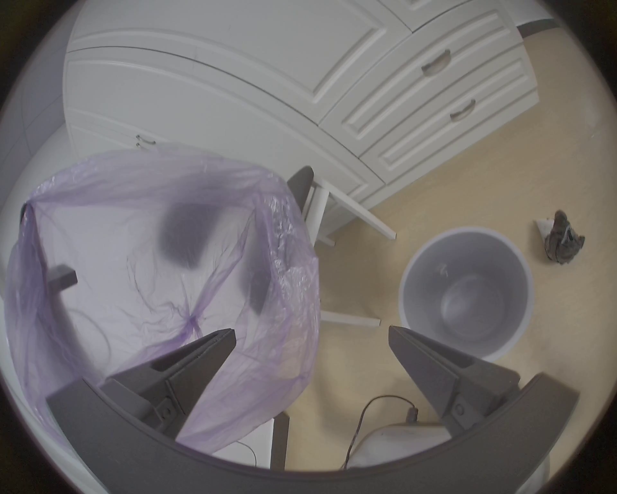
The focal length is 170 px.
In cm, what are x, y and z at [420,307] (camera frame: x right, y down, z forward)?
(24.0, 12.8, 30.5)

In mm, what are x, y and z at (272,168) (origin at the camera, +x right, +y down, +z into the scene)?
(-140, -311, 609)

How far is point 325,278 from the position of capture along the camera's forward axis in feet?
2.91

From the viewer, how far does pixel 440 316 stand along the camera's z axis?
0.36 m

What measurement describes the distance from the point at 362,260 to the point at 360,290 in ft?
0.44

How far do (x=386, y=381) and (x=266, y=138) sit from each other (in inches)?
35.46

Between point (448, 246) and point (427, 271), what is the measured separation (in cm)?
7.0

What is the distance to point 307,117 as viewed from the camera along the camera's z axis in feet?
1.42

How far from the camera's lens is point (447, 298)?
0.37m

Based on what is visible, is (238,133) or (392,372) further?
(238,133)

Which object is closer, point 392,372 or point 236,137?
point 392,372

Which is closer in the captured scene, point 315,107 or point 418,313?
point 418,313

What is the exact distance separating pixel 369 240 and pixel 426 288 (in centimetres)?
42.0

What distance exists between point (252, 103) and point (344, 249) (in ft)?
2.38

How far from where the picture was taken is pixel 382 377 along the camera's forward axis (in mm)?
434

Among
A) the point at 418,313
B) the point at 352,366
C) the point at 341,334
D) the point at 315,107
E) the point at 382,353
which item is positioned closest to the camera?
the point at 418,313

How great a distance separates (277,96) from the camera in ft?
1.24

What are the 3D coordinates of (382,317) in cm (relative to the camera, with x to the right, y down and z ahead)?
(26.2, 24.8, 53.5)

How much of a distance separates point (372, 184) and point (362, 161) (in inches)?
4.98

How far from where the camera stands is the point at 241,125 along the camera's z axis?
455 mm

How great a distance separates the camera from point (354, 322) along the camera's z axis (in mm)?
465

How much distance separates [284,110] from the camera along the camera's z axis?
16.37 inches

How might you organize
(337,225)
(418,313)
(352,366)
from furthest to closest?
(337,225), (352,366), (418,313)
